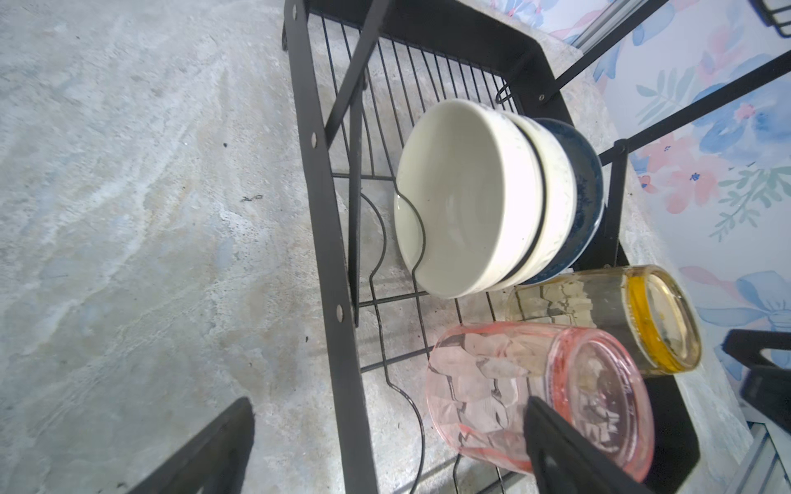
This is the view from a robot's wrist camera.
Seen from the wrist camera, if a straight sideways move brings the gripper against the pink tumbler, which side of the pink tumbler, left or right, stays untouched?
Right

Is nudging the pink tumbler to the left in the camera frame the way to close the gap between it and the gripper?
Yes

